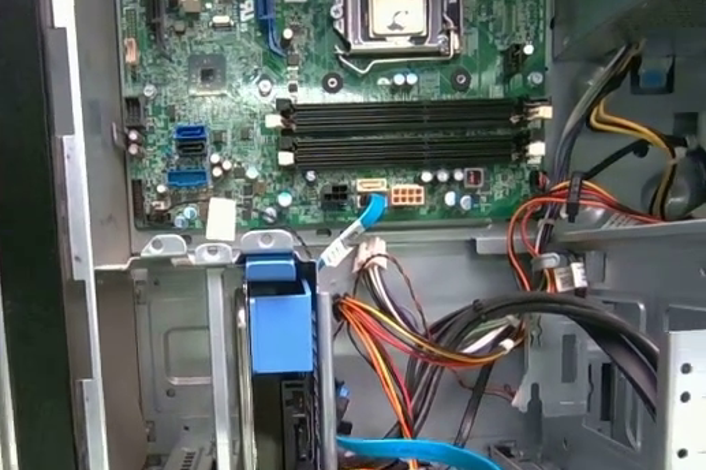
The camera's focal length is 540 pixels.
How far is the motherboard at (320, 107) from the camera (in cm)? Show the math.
True span ~ 24.0 cm
Opposite edges: (124, 107), (548, 107)
Apparent span = 548 - 124 = 424 px
Depth = focal length * true span / apparent span = 540 * 24.0 / 424 = 30.6 cm
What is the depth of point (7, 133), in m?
0.162
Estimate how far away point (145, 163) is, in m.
0.317
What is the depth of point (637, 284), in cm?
24.9
